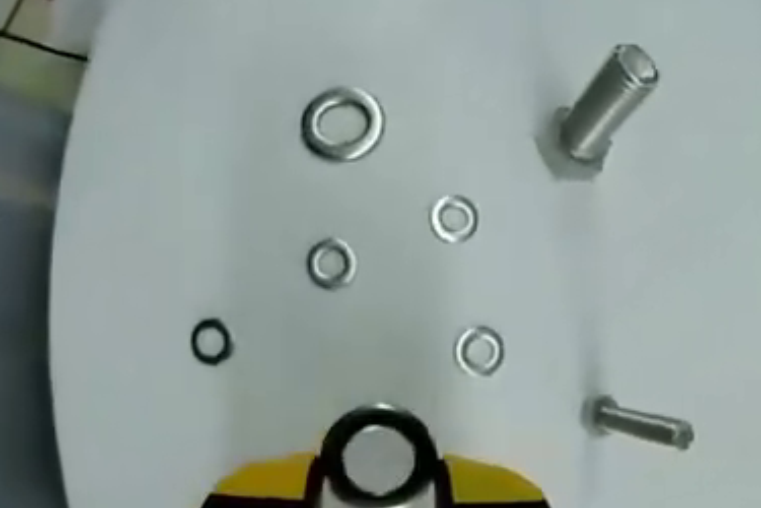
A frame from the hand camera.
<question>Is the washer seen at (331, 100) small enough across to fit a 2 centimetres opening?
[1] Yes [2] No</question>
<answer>2</answer>
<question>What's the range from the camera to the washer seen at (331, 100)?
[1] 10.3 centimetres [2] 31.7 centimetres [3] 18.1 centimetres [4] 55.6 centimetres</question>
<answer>3</answer>
